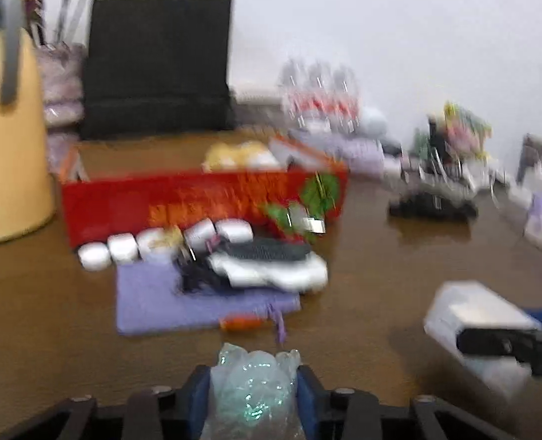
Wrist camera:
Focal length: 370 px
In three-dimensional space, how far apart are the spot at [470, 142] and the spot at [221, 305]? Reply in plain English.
In the real scene, the spot at [470, 142] and the spot at [221, 305] are separated by 94.3 cm, point to point.

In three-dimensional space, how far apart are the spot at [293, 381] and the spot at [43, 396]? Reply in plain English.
In the real scene, the spot at [293, 381] and the spot at [43, 396] are separated by 15.9 cm, point to point.

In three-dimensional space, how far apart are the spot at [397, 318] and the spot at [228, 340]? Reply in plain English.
In the real scene, the spot at [397, 318] and the spot at [228, 340] are separated by 14.3 cm, point to point.

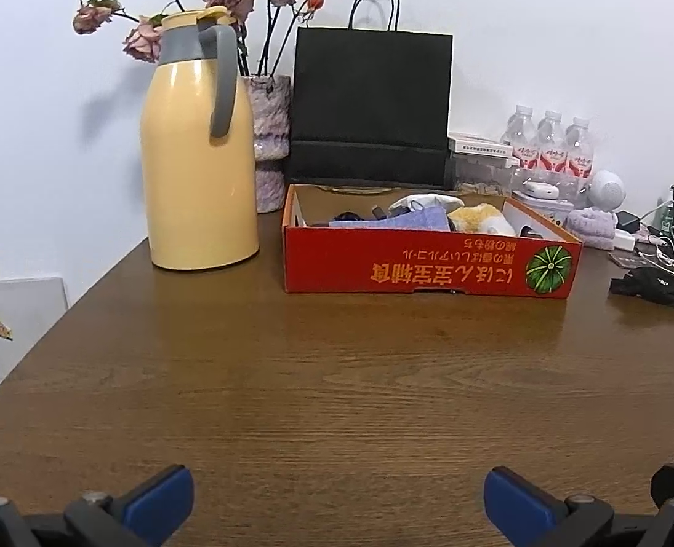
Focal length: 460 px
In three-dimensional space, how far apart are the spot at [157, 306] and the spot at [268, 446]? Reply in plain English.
In the real scene, the spot at [157, 306] and the spot at [268, 446] are separated by 23.6 cm, point to point.

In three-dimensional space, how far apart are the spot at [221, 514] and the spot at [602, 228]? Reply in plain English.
In the real scene, the spot at [221, 514] and the spot at [602, 228] are separated by 73.6 cm, point to point.

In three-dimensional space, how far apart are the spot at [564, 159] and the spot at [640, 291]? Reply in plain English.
In the real scene, the spot at [564, 159] and the spot at [640, 291] are separated by 36.2 cm, point to point.

